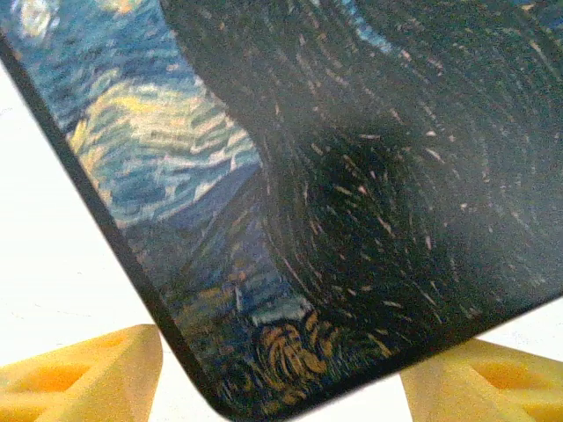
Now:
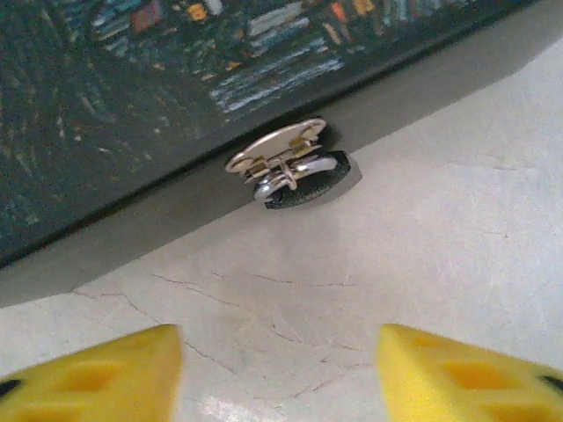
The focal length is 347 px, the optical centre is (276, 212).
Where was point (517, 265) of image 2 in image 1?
out of view
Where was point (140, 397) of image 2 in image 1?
on the gripper
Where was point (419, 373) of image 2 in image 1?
on the gripper
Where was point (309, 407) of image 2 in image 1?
out of view
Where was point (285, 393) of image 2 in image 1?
out of view
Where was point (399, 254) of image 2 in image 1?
out of view
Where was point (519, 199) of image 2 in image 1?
out of view
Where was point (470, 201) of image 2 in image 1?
out of view
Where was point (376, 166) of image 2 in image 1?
out of view
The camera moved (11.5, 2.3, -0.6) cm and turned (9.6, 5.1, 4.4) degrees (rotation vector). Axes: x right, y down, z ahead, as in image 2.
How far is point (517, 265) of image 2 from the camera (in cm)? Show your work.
Same point in image 1: out of view, so can't triangulate
Depth ≈ 14.0 cm
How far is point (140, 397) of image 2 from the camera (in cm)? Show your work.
Same point in image 1: it moves with the camera, so can't triangulate
Depth ≈ 6.8 cm
